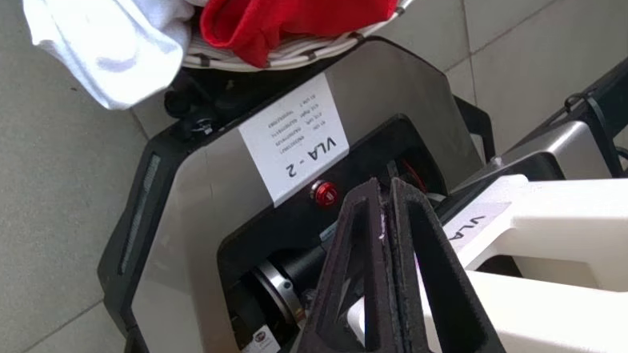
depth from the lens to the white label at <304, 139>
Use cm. 50.3
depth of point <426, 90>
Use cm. 59.7
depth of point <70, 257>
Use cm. 67.0
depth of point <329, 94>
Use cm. 50.3
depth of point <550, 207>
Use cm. 33.4
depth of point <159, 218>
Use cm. 44.0
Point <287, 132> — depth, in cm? 48.7
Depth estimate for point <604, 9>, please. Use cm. 117.8
